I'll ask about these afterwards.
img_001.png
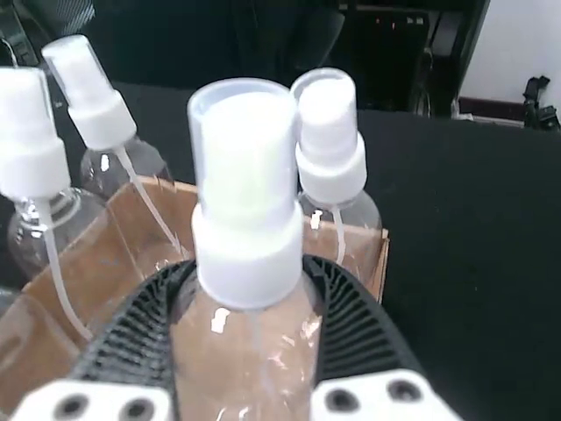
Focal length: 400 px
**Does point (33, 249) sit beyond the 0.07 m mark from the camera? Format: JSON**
{"value": true}

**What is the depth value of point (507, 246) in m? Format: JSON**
{"value_m": 0.250}

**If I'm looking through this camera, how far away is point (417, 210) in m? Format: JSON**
{"value_m": 0.273}

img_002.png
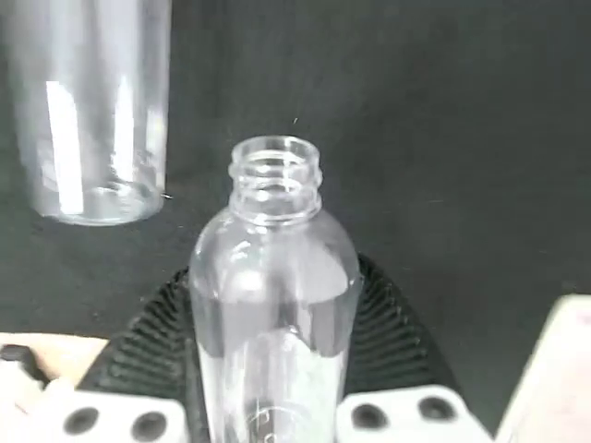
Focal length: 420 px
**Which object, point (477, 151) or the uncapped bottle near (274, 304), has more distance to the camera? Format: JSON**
{"value": "point (477, 151)"}

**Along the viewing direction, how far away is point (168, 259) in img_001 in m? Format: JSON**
{"value_m": 0.237}

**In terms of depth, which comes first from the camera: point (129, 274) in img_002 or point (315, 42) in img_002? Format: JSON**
{"value": "point (315, 42) in img_002"}

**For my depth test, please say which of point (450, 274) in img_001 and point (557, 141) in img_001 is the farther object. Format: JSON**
{"value": "point (557, 141) in img_001"}

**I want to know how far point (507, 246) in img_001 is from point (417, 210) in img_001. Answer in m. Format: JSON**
{"value_m": 0.057}

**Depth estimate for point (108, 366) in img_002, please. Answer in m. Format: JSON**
{"value_m": 0.088}

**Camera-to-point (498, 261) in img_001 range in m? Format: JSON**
{"value_m": 0.242}

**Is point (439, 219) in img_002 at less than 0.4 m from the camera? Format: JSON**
{"value": true}

